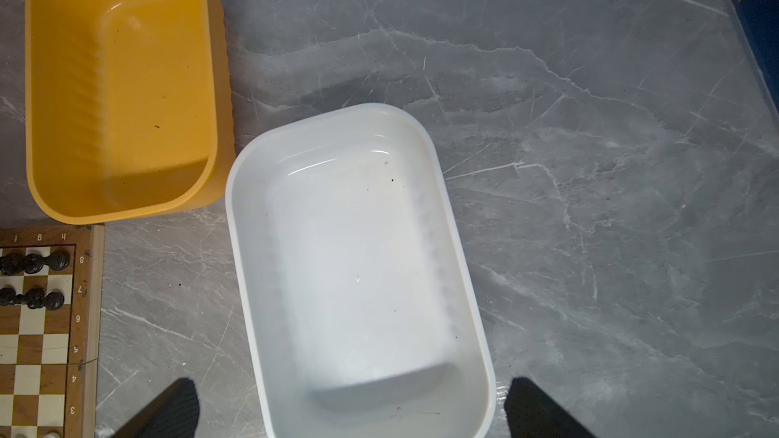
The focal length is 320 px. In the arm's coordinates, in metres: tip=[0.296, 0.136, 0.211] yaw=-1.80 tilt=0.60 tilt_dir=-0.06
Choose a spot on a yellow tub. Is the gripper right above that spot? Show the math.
Yellow tub: pixel (129, 98)
Going straight down, the gripper lands at: (372, 298)
Gap right in the image ≈ -0.250 m
Gap up in the image ≈ 0.188 m
Image right, in the arm's axes = (cos(yaw), sin(yaw)) = (cos(-1.80), sin(-1.80)) = (-0.227, -0.974)
Image up, in the arm's axes = (-sin(yaw), cos(yaw)) = (0.974, -0.227)
Move = gap right · image right + gap up · image up = -0.250 · (-0.227, -0.974) + 0.188 · (0.974, -0.227) = (0.240, 0.201) m
Goal = tip + move = (0.296, 0.136) + (0.240, 0.201) = (0.536, 0.337) m
Distance to move = √(0.240² + 0.201²) = 0.313 m
Lined up (within 0.02 m)? 0.313 ≥ 0.02, so no
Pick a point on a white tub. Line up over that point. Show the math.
White tub: pixel (375, 372)
Going straight down, the gripper lands at: (372, 298)
Gap right in the image ≈ 0.003 m
Gap up in the image ≈ -0.060 m
Image right, in the arm's axes = (cos(yaw), sin(yaw)) = (cos(-1.80), sin(-1.80)) = (-0.227, -0.974)
Image up, in the arm's axes = (-sin(yaw), cos(yaw)) = (0.974, -0.227)
Move = gap right · image right + gap up · image up = 0.003 · (-0.227, -0.974) + (-0.060) · (0.974, -0.227) = (-0.059, 0.011) m
Goal = tip + move = (0.296, 0.136) + (-0.059, 0.011) = (0.237, 0.147) m
Distance to move = √((-0.059)² + 0.011²) = 0.060 m
Already lined up (within 0.02 m)? 0.060 ≥ 0.02, so no
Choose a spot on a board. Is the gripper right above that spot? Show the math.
Board: pixel (0, 364)
Going straight down, the gripper lands at: (372, 298)
Gap right in the image ≈ -0.347 m
Gap up in the image ≈ -0.059 m
Image right, in the arm's axes = (cos(yaw), sin(yaw)) = (cos(-1.80), sin(-1.80)) = (-0.227, -0.974)
Image up, in the arm's axes = (-sin(yaw), cos(yaw)) = (0.974, -0.227)
Move = gap right · image right + gap up · image up = -0.347 · (-0.227, -0.974) + (-0.059) · (0.974, -0.227) = (0.021, 0.351) m
Goal = tip + move = (0.296, 0.136) + (0.021, 0.351) = (0.317, 0.487) m
Distance to move = √(0.021² + 0.351²) = 0.352 m
Lined up (within 0.02 m)? 0.352 ≥ 0.02, so no
